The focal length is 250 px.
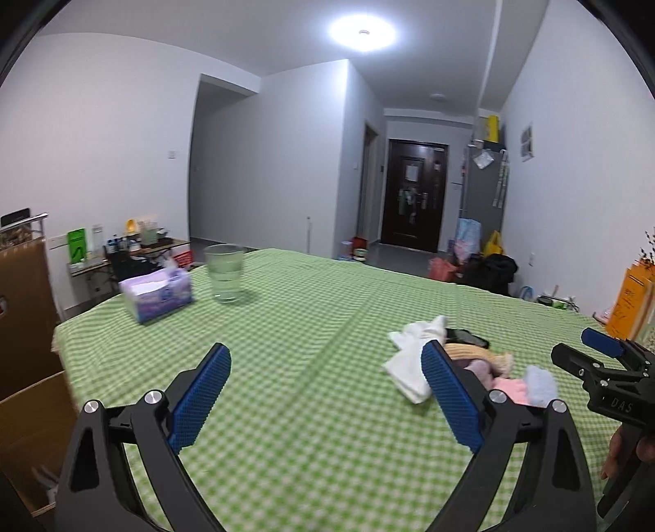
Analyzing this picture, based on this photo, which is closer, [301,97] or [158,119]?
[158,119]

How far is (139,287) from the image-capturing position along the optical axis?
37.5 centimetres

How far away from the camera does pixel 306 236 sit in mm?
3160

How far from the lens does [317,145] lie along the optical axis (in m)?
2.777

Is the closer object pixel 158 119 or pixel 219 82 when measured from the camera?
pixel 158 119

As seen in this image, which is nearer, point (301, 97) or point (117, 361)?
point (117, 361)

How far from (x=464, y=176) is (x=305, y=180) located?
2.032m

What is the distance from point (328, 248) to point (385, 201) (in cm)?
236.9

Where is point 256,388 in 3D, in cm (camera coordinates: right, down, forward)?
(-8.4, 13.7, 27.7)

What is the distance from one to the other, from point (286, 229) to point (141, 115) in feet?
7.640

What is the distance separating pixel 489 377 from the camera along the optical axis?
0.257m

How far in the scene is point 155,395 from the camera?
0.214 ft

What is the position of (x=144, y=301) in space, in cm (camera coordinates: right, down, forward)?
(-32.2, 4.5, 36.3)

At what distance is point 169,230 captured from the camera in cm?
238.4

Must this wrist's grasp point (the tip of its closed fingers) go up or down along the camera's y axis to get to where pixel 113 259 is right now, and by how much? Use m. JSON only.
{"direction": "up", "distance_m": 0.141}

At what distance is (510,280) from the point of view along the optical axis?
1573 millimetres

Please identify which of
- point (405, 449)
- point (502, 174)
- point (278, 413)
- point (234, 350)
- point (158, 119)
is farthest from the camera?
point (502, 174)

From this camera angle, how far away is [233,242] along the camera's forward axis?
3.685 metres

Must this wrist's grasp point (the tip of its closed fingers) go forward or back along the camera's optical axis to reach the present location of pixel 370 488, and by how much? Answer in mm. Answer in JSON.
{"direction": "forward", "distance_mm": 30}

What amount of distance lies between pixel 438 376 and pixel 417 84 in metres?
4.071

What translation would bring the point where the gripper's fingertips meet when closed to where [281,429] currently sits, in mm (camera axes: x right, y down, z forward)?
(-45, 124, 92)

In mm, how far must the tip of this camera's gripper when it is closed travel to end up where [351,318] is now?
343

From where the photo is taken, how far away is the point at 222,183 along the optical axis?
138.08 inches

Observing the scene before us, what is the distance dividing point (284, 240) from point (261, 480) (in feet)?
10.646

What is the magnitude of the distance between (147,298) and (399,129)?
5206 millimetres

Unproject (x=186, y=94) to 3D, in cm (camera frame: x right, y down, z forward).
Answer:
(-157.9, -206.8, 197.5)

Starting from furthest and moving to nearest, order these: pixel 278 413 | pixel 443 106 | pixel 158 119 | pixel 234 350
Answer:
pixel 443 106
pixel 158 119
pixel 234 350
pixel 278 413
